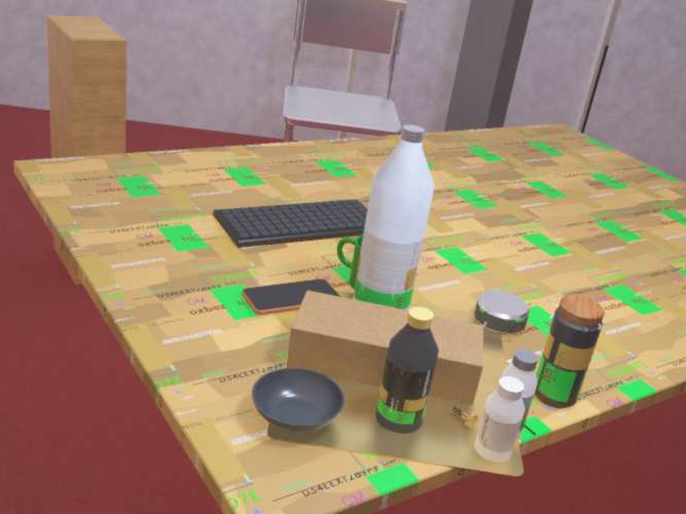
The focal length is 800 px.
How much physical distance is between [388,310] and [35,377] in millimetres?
1340

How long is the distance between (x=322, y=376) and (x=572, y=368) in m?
0.335

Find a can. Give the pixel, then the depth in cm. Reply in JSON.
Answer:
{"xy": [501, 312], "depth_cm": 123.8}

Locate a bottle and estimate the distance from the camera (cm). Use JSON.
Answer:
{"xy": [500, 421], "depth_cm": 95.1}

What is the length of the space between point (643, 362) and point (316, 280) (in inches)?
20.98

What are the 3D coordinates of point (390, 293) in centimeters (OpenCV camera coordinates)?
(6.9, 5.3, 116.6)

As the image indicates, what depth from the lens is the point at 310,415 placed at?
100.5 centimetres

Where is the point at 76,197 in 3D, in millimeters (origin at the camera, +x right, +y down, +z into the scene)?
(-484, -108, 1475)

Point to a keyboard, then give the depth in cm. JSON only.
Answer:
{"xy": [292, 222], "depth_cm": 147.3}

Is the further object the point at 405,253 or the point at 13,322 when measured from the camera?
the point at 13,322

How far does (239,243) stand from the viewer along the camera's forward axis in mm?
1381

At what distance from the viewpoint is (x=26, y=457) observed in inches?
73.79

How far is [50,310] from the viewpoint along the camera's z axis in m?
2.413

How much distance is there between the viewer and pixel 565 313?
1041 millimetres

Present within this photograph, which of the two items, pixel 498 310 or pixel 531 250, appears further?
pixel 531 250

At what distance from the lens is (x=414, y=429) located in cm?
100.8

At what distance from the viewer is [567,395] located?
42.55 inches

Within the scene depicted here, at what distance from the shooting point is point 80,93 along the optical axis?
2.275 m

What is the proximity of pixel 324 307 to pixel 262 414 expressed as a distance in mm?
214

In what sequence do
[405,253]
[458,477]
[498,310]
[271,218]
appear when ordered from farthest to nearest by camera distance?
[271,218] → [498,310] → [405,253] → [458,477]
